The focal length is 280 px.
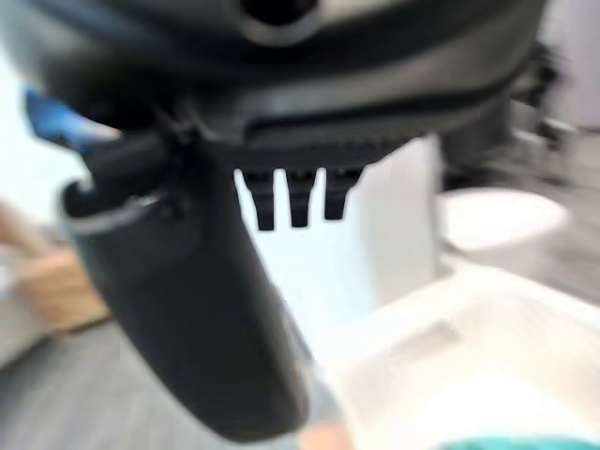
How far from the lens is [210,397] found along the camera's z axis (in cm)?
9.3

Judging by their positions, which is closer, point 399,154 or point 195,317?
point 195,317

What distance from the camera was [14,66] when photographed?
0.152 feet

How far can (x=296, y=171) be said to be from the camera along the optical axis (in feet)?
0.289

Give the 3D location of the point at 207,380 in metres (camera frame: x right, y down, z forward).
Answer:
(-0.029, 0.046, 0.089)

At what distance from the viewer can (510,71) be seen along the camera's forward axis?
5.8 cm

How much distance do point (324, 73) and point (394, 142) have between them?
0.029 metres

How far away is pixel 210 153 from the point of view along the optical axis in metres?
0.063

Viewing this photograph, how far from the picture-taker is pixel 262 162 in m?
0.071

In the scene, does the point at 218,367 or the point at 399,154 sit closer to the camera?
the point at 218,367

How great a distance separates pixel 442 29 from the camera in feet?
0.153

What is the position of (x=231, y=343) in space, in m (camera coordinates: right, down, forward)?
(-0.020, 0.032, 0.083)

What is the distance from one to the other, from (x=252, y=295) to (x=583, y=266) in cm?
132.2

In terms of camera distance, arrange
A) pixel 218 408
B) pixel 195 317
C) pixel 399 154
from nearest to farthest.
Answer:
1. pixel 195 317
2. pixel 218 408
3. pixel 399 154

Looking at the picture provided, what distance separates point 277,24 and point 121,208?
0.147ft

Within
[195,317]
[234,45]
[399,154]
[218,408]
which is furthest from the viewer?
[399,154]

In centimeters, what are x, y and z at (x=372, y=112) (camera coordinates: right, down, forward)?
(1.4, -2.4, 5.6)

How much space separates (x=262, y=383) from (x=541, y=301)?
306mm

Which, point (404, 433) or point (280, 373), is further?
point (404, 433)

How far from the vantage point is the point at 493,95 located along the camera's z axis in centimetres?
6.2

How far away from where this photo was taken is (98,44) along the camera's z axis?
42 millimetres

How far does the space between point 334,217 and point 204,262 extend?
0.086 meters

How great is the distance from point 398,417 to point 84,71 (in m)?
0.371
